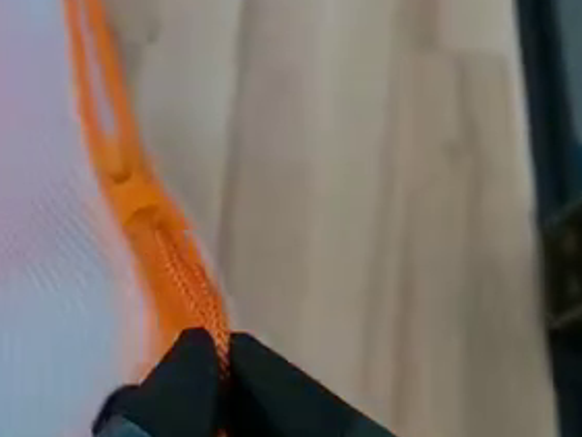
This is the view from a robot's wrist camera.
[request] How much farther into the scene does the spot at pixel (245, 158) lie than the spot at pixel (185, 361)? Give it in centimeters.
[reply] 24.9 centimetres
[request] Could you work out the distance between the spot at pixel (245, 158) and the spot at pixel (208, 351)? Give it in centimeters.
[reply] 24.9 centimetres
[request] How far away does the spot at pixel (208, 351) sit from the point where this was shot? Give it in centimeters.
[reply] 9.3 centimetres
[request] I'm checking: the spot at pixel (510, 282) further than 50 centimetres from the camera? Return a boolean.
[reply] false
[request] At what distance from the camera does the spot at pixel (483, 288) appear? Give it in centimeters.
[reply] 31.5 centimetres
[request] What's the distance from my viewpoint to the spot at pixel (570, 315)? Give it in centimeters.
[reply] 27.9 centimetres
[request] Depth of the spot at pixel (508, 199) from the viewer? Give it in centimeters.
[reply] 33.5 centimetres
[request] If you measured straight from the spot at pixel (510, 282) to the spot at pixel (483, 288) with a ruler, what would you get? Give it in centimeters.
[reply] 1.2 centimetres
